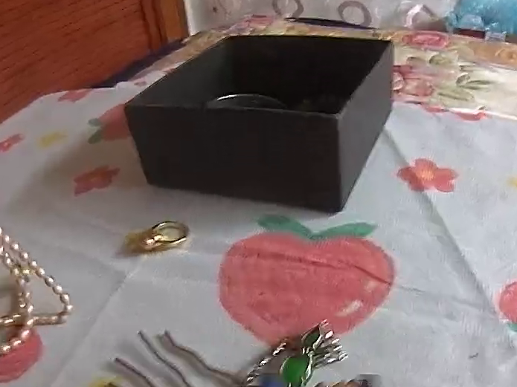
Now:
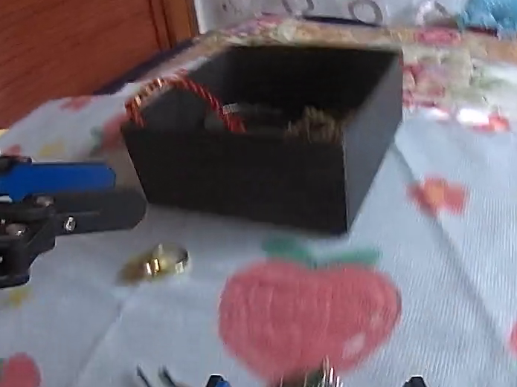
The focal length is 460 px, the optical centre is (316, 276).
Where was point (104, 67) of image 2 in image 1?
[97, 65]
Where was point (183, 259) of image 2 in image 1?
[183, 234]
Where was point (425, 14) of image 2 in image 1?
[413, 17]
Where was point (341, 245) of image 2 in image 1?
[336, 219]
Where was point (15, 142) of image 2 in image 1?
[14, 132]
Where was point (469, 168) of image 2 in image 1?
[457, 152]
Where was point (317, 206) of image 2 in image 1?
[312, 182]
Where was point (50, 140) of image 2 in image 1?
[49, 129]
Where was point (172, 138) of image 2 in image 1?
[175, 118]
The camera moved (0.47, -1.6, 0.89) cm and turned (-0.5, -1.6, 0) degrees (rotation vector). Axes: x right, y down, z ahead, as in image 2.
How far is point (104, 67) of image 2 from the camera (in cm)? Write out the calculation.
In image 1: (97, 65)
Lens distortion: too large to triangulate
Depth by eye ≈ 105.1 cm
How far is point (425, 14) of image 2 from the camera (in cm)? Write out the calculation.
In image 1: (413, 17)
Lens distortion: too large to triangulate
Depth by eye ≈ 176.6 cm
